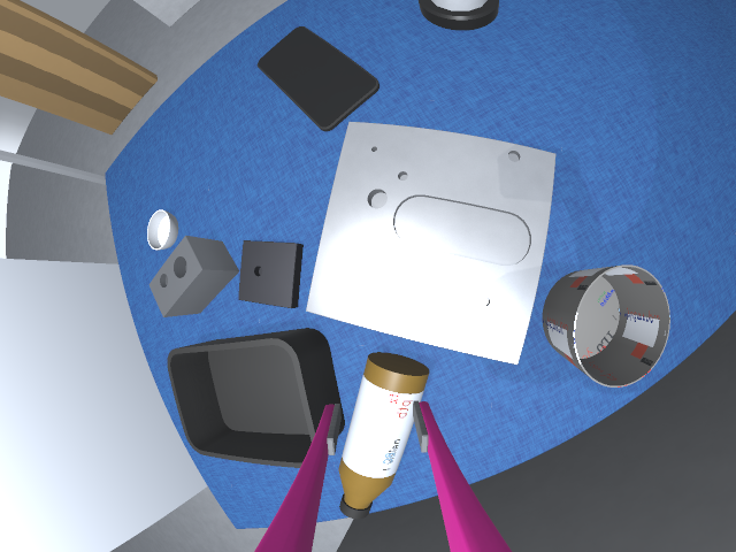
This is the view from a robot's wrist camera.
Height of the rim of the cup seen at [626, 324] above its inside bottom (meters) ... 0.076
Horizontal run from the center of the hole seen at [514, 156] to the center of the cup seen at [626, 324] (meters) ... 0.146
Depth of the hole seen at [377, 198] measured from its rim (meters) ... 0.012
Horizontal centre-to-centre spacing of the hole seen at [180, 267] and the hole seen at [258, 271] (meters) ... 0.066
